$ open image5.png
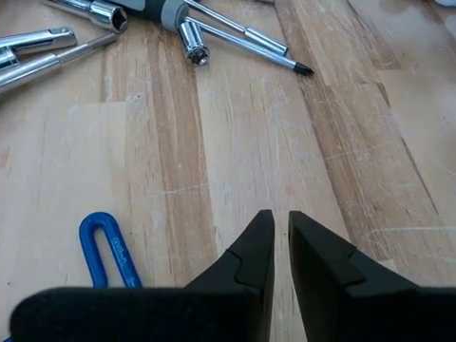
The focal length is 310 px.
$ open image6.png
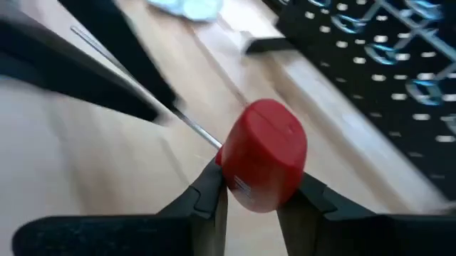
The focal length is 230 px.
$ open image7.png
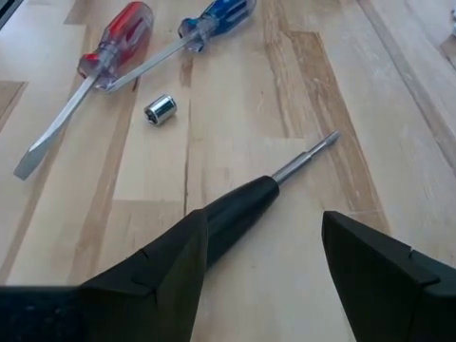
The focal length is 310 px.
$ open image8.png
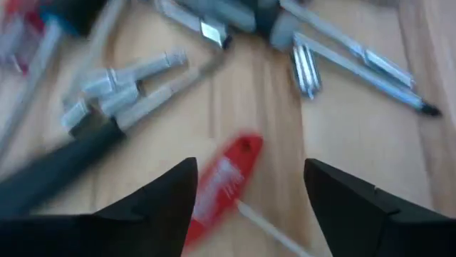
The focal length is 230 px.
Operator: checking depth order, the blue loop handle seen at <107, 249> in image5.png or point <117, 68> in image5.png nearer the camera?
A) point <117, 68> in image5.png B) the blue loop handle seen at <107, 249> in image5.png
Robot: B
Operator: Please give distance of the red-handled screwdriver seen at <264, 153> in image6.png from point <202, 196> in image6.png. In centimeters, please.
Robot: 2.2 cm
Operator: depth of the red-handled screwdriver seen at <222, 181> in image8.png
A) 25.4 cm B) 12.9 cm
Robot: B
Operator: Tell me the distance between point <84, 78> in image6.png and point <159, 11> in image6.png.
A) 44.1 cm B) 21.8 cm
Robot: B
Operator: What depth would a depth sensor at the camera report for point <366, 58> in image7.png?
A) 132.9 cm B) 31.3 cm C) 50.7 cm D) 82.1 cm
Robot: B
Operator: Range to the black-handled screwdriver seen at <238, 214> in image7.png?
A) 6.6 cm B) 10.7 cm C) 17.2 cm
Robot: C
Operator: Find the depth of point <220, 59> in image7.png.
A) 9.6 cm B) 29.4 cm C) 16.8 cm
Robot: B
